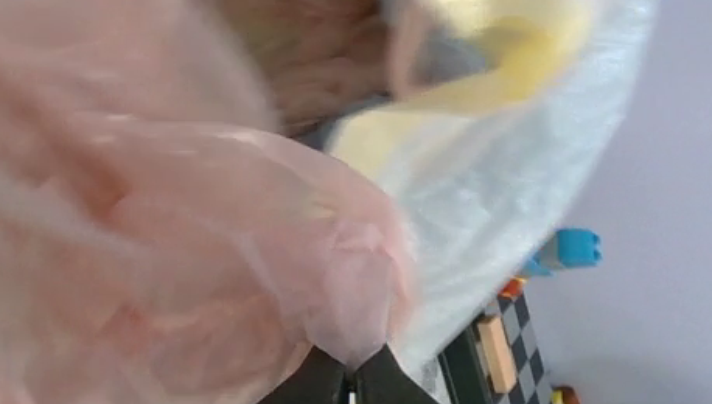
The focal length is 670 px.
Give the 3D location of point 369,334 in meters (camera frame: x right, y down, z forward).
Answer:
(0.003, 0.026, 0.129)

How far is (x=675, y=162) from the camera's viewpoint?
0.642 meters

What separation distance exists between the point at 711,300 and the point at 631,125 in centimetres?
23.2

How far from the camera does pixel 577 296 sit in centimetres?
78.5

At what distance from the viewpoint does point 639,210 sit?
27.11 inches

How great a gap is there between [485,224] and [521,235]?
0.021 meters

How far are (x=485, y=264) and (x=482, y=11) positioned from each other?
159 mm

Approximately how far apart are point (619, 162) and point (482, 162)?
44.3 cm

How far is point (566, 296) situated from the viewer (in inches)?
31.20

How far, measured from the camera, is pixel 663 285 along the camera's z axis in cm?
72.9

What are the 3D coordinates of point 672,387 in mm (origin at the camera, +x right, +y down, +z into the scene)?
(393, 231, 808)

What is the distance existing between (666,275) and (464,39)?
0.638 m

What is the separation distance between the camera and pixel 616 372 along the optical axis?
0.832 metres

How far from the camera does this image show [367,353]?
121mm

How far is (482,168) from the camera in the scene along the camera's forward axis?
0.279 metres

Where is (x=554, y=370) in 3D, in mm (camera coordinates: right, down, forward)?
(265, 226, 876)

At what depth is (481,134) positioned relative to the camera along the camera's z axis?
0.262 m

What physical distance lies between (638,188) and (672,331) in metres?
0.203
